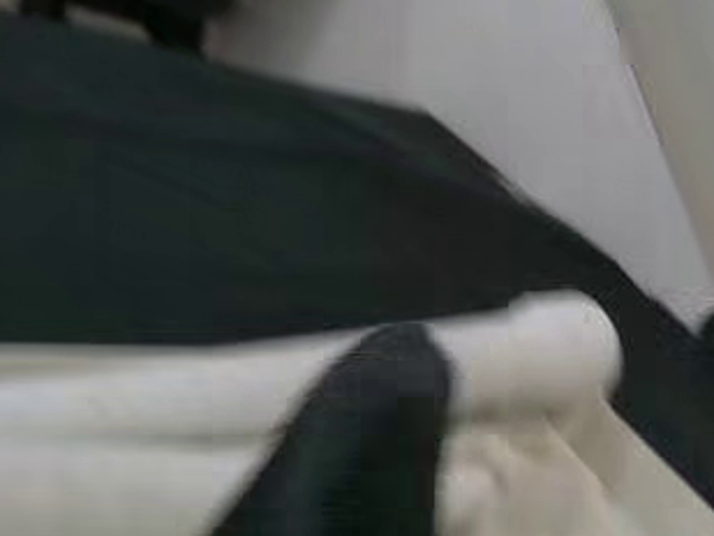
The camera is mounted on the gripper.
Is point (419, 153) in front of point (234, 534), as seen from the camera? No
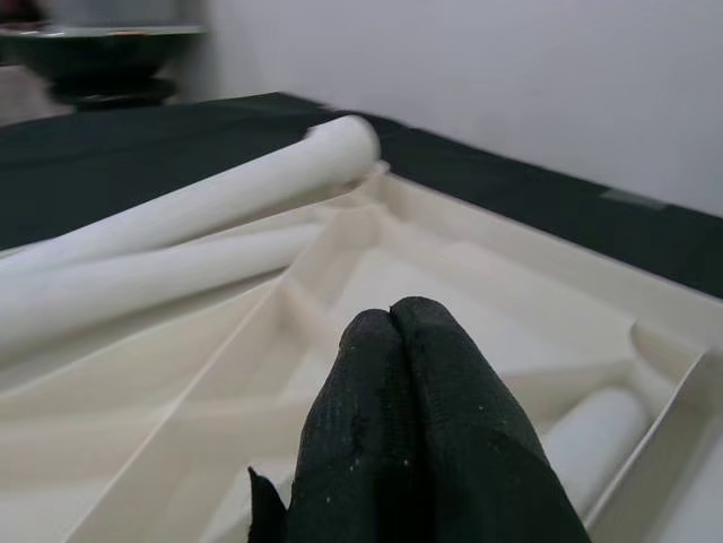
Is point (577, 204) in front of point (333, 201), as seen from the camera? No
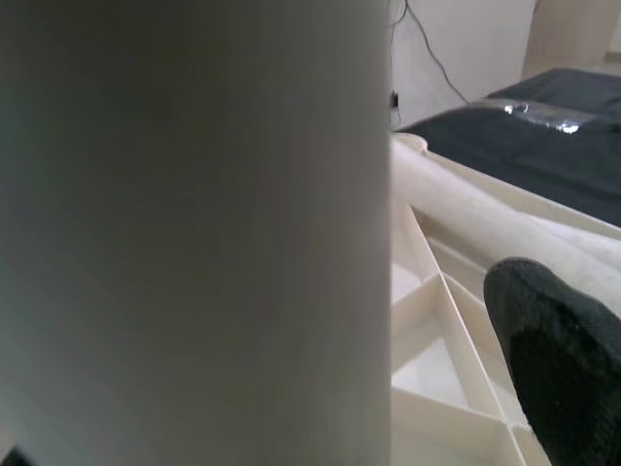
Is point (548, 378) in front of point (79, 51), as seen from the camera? No
